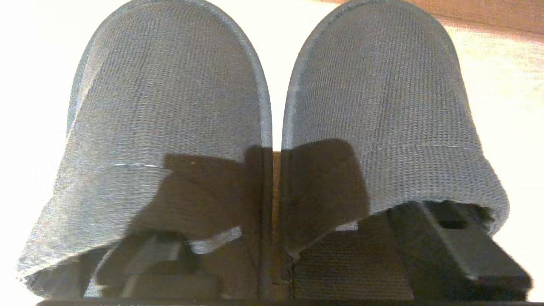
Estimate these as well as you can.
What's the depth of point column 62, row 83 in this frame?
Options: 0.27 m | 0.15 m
0.15 m
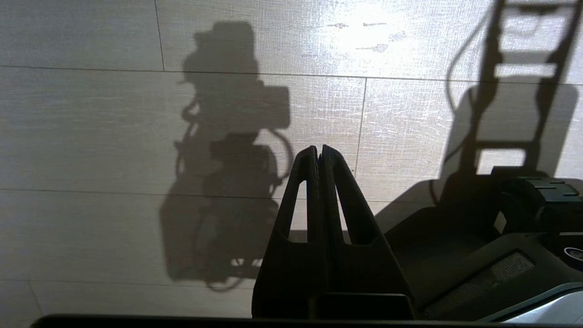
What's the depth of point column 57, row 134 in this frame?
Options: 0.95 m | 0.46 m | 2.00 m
0.46 m
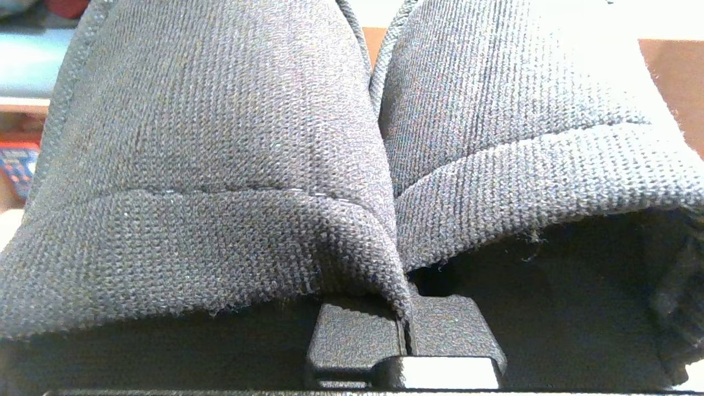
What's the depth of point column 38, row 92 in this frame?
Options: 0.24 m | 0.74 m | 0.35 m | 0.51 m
0.74 m
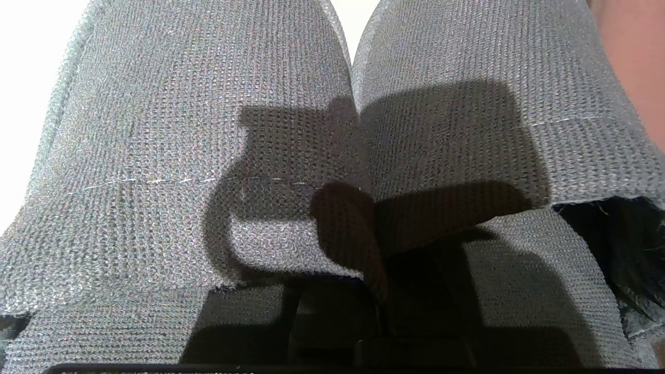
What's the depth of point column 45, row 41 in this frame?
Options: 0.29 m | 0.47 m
0.47 m
